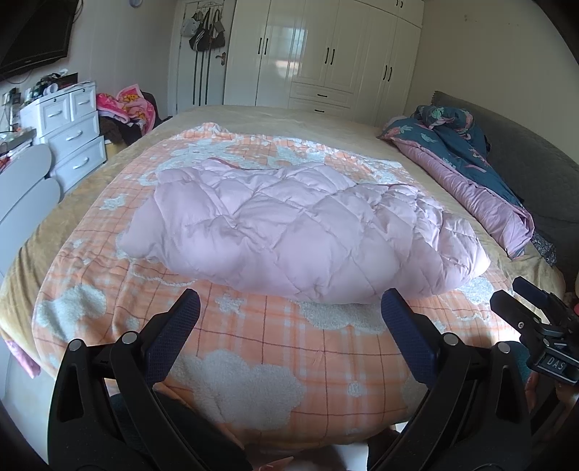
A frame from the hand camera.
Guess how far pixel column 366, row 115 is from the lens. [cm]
Approximately 249.7 centimetres.
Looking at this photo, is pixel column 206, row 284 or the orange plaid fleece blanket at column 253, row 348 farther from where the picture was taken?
Pixel column 206, row 284.
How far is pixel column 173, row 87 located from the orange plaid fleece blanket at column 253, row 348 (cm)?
Approximately 358.1 centimetres.
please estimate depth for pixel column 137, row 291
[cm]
Approximately 23.3 centimetres.
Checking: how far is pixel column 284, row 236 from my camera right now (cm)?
Approximately 23.0 centimetres.
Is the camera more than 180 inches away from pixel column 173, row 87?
No.
